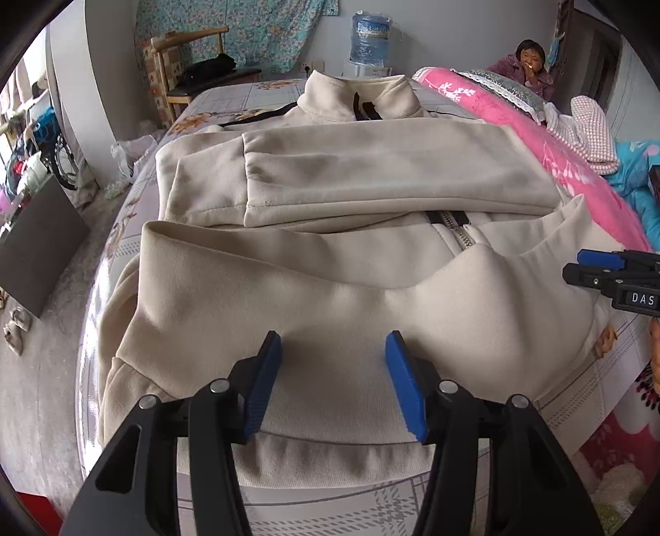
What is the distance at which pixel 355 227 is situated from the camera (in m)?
0.17

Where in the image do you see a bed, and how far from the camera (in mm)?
(264, 97), 379 mm

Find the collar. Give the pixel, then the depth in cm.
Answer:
(351, 97), 27.5 cm

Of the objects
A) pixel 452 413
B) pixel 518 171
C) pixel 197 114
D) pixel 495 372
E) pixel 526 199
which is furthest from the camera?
pixel 197 114

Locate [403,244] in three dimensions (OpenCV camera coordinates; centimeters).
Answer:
(4.9, -2.2, 16.2)

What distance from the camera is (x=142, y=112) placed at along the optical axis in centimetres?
101.1

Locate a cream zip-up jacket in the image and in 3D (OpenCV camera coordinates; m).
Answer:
(371, 173), at (0.037, -0.091, 0.208)

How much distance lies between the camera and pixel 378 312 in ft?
0.43

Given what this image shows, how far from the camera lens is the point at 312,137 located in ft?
0.76

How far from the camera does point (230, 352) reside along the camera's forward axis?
115 millimetres

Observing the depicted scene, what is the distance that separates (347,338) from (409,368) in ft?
0.14

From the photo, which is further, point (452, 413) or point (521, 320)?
point (521, 320)

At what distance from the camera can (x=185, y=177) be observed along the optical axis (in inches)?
7.13

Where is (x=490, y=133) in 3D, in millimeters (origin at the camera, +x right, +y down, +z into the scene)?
(234, -211, 271)

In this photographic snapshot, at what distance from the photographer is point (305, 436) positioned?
0.10 m

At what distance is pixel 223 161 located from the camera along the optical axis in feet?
0.64

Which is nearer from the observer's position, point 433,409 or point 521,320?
point 433,409

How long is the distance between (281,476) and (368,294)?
10.6cm

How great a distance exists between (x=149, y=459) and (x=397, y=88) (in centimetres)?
42.9

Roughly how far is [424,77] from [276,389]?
0.85 meters
